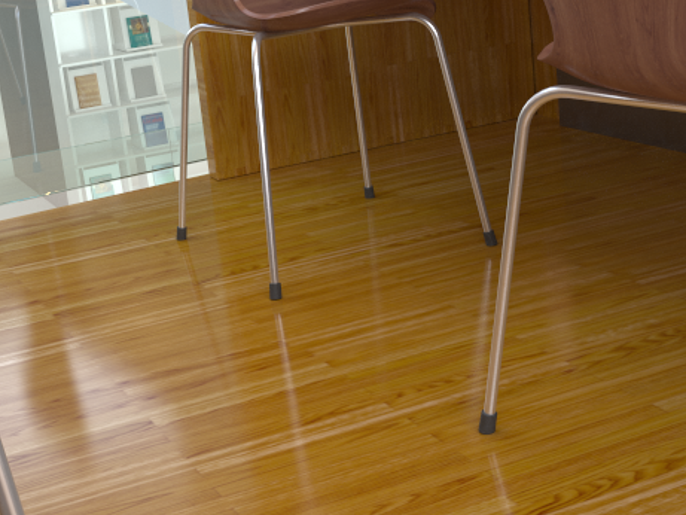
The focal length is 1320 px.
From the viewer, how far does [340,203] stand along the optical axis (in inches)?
93.0

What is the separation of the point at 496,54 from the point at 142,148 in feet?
2.64

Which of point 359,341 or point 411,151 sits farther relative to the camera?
point 411,151

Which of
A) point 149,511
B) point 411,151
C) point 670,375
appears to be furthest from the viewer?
point 411,151

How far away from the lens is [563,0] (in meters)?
1.15

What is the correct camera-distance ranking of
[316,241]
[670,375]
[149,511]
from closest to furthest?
[149,511], [670,375], [316,241]

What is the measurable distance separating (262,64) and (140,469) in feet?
4.52

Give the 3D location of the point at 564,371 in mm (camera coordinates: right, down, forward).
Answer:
(252, 129, 1525)

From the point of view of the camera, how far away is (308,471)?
4.40 feet

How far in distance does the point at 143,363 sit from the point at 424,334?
1.18 feet

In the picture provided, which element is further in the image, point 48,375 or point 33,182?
point 33,182

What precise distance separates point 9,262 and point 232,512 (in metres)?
1.07

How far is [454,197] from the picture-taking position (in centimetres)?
232

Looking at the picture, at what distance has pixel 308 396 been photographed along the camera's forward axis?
153 cm

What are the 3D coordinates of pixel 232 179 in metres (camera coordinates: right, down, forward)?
(-0.22, -0.16, 2.63)

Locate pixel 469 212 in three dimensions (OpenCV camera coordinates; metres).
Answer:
(0.21, -0.08, 2.22)

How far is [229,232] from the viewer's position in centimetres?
225

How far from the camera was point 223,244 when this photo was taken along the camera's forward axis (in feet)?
7.15

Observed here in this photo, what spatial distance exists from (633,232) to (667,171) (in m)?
0.37

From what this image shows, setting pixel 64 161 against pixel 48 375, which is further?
pixel 64 161

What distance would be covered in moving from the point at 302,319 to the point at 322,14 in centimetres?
43

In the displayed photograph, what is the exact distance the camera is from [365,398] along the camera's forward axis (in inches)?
59.3

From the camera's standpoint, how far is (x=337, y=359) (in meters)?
1.63
